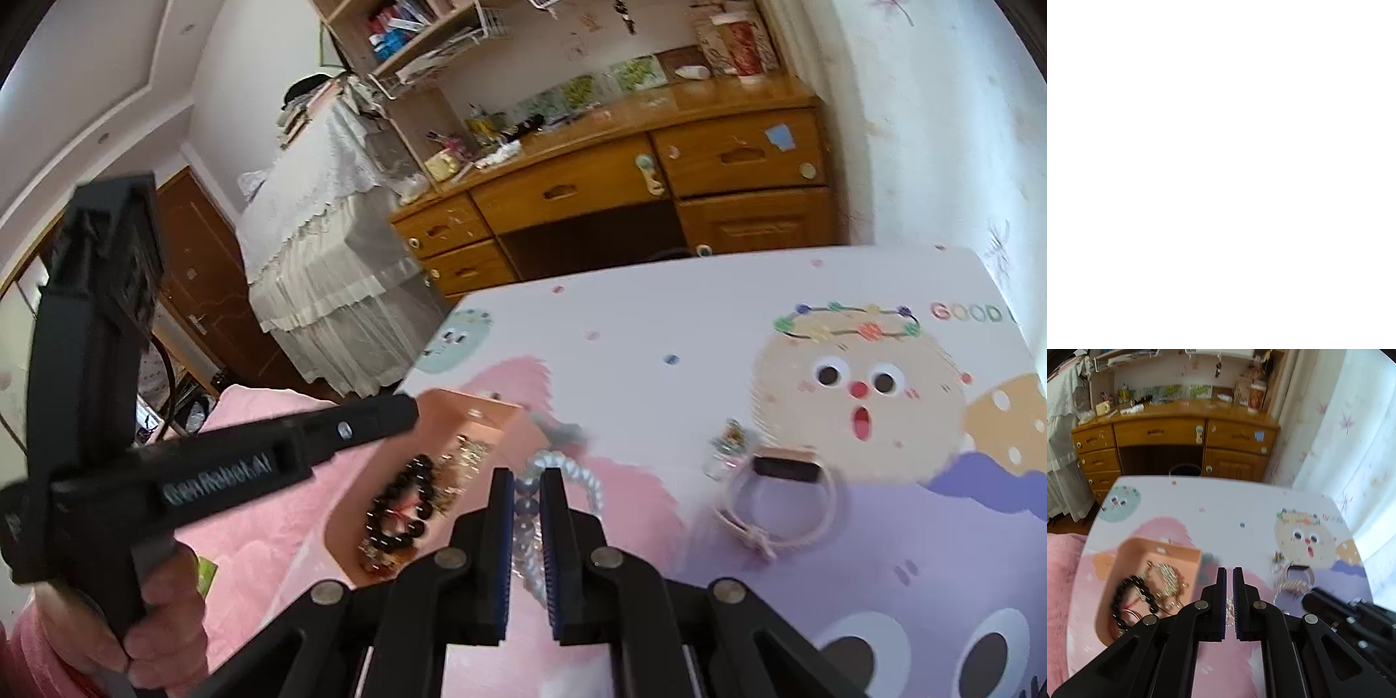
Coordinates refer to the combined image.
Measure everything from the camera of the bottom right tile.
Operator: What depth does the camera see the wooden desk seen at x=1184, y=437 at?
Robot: 71.5 cm
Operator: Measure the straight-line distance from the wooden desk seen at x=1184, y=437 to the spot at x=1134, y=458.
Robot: 44.3 cm
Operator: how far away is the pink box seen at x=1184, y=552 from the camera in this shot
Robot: 24.9 cm
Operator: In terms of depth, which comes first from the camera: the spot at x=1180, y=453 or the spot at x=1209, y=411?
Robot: the spot at x=1209, y=411
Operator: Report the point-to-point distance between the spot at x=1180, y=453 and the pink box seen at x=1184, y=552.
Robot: 102.6 cm
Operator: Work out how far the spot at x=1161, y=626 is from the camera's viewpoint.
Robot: 6.5 cm
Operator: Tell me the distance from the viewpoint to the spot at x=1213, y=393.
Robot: 91.8 cm
